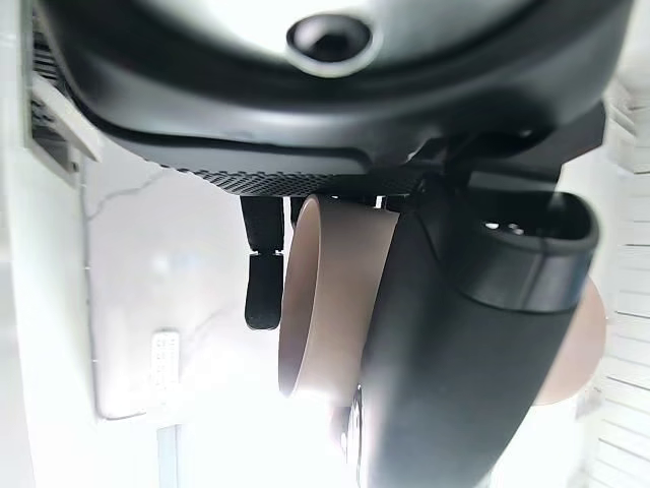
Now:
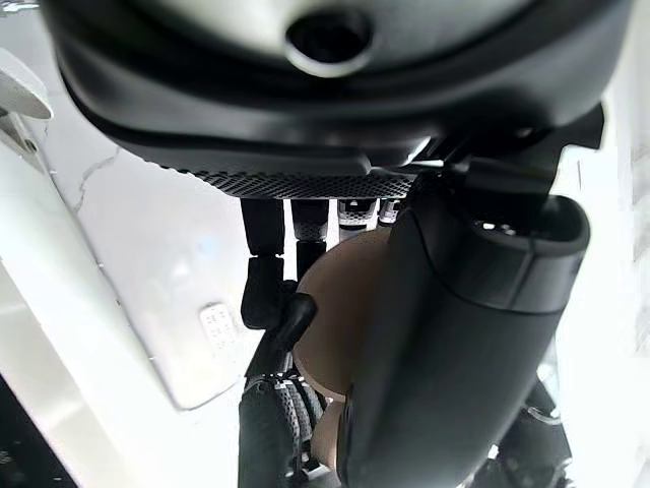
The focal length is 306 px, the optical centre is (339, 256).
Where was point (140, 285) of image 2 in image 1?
[114, 294]
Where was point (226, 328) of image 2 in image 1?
[171, 356]
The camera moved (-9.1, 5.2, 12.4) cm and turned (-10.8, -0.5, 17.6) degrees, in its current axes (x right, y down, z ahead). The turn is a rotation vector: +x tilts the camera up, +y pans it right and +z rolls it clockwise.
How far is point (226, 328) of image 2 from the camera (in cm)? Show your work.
Same point in image 1: (171, 356)
Lens distortion: small
With the camera's turn undone = (171, 356) rotated by (10.8, 0.5, -17.6) degrees = (211, 338)
Disparity in x = 211 − 226 = -15 px
Pixels from centre = 211 − 339 = -128 px
Depth = (focal length × move right − pixels from centre × move ahead) / disparity = (306 × (-9.1) − (-128) × 12.4) / (-15) = (-2784.6 − (-1587.2)) / (-15) = -1197.4 / (-15) = 79.8 cm
